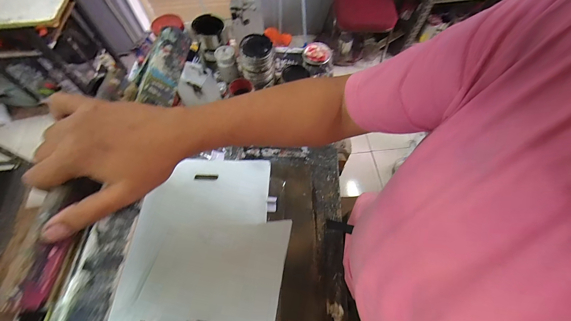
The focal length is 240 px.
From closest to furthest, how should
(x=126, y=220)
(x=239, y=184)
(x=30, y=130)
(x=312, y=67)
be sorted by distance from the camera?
(x=126, y=220) < (x=239, y=184) < (x=312, y=67) < (x=30, y=130)

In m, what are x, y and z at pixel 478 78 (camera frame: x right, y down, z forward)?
(0.170, -0.072, 0.216)

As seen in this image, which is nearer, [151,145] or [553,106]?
[553,106]

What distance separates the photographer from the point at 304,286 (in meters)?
0.612

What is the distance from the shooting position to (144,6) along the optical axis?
80.60 inches

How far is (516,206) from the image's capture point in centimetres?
18.9

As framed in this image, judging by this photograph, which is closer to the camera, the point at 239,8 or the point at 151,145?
the point at 151,145

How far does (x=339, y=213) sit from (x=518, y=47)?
1.805 ft

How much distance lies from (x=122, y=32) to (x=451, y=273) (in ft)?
8.176

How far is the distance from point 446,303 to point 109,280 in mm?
304

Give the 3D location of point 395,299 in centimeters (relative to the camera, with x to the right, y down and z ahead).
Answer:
(13.7, 17.3, 30.4)

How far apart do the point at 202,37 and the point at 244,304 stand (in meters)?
0.751

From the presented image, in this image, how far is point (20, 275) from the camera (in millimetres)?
187

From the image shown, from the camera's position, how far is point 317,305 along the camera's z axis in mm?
588

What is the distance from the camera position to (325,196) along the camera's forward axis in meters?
0.700

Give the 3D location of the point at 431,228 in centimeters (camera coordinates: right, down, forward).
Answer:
(14.9, 7.0, 25.0)

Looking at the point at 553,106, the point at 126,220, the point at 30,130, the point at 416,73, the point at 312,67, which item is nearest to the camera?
the point at 553,106

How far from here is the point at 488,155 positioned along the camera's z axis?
8.27 inches

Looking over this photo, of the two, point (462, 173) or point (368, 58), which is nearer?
point (462, 173)

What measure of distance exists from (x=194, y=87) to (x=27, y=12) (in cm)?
153.3

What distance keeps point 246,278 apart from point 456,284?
0.385 meters

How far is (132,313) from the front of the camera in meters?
0.533

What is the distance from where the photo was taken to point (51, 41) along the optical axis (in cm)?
134.1
